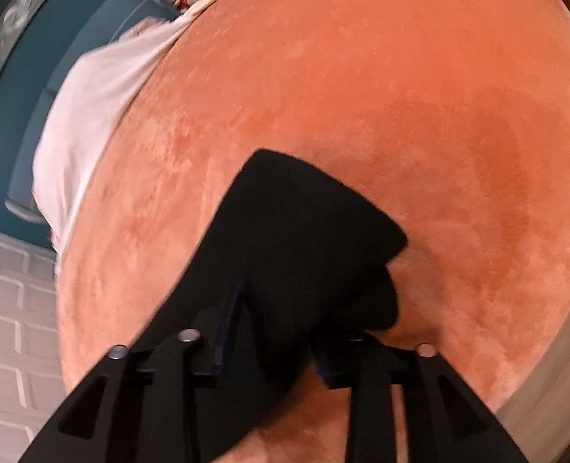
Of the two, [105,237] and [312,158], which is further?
[105,237]

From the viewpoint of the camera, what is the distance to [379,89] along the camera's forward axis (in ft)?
0.492

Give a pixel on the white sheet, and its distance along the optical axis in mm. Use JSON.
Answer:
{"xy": [94, 106], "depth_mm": 675}

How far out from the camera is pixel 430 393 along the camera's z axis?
47 mm

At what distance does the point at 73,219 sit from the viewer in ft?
2.679

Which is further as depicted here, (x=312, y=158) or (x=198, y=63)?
(x=198, y=63)

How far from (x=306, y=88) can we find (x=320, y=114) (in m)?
0.042

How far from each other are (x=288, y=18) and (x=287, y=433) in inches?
18.51

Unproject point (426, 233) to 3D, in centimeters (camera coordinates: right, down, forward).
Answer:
(7.5, 0.1, 11.3)

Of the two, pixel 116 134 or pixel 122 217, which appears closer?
pixel 122 217

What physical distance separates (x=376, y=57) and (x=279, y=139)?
115 millimetres

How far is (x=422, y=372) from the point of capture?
2.17 inches

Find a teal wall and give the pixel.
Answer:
(3, 165)

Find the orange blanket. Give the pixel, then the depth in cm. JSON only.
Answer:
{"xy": [393, 86], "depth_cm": 14.4}

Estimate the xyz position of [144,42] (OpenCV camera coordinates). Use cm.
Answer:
(-59.0, -80.9, 67.3)

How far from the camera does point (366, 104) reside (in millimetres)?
154

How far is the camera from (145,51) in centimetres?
69.3

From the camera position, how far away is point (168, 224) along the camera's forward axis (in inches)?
9.97

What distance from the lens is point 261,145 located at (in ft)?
0.660

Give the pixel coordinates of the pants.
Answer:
(293, 225)
